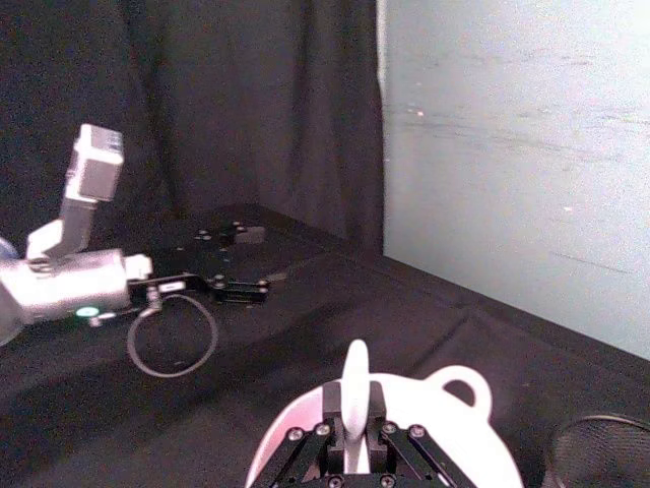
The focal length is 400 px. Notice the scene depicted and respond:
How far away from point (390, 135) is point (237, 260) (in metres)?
0.505

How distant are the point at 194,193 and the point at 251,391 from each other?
22.88 inches

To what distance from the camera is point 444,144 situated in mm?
860

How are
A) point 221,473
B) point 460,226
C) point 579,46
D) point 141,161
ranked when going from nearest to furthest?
point 221,473, point 579,46, point 141,161, point 460,226

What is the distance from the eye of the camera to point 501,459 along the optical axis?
26.7 cm

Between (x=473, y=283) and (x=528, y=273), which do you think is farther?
(x=473, y=283)

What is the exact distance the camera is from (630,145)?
0.624 metres

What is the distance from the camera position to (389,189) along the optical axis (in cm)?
101.5

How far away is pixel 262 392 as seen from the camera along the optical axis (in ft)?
1.364

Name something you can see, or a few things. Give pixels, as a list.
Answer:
- spoon (355, 398)
- bowl (457, 390)

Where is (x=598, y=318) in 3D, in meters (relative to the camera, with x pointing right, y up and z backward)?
(0.514, -0.138, -0.742)

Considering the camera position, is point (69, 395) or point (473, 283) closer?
point (69, 395)

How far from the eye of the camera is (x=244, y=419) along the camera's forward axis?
15.22 inches

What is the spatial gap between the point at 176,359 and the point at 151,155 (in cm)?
47.9

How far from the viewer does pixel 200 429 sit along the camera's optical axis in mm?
378

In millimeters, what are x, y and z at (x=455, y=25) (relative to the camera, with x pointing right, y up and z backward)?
(251, 420, -760)

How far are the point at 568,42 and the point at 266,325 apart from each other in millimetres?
647

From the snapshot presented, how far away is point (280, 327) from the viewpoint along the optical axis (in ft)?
1.671
